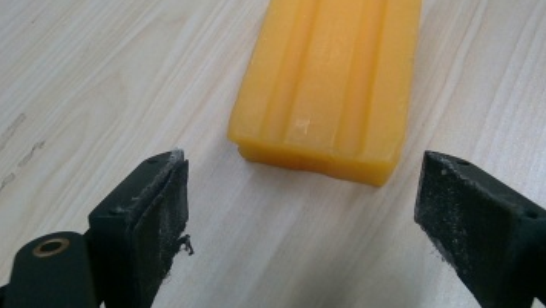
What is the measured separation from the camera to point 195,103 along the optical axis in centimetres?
18.4

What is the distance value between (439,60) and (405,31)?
0.133ft

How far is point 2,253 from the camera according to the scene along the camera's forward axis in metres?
0.169

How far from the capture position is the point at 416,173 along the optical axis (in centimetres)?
15.1

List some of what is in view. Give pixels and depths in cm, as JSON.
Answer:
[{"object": "block", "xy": [332, 66], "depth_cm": 14.1}]

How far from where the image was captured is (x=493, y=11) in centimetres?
17.6

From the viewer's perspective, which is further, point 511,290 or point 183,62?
point 183,62

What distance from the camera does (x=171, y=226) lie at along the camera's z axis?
3.31 inches

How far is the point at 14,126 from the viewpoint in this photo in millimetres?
199

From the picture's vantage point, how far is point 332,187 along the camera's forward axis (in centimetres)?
15.5

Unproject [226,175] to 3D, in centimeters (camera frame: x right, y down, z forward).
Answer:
(-2.3, 1.1, 16.6)

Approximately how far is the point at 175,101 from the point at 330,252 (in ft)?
0.378

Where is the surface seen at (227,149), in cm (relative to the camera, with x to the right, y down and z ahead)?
(-2.3, -0.2, 17.1)

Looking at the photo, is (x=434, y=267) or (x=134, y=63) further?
(x=134, y=63)

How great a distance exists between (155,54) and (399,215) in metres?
0.165

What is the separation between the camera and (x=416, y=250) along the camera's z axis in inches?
5.49

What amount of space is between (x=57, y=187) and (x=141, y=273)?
142 mm

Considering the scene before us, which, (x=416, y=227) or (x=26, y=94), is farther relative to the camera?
(x=26, y=94)
